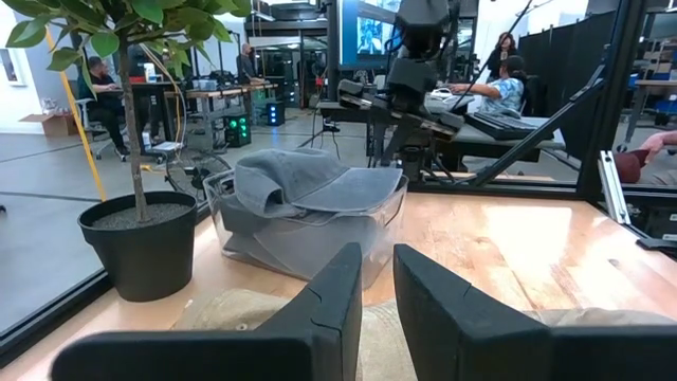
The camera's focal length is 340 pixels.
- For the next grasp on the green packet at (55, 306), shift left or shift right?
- I can't see the green packet here.
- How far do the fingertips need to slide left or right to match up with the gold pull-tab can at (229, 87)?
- No gold pull-tab can in view, so I can't say.
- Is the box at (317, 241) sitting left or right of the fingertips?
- Left
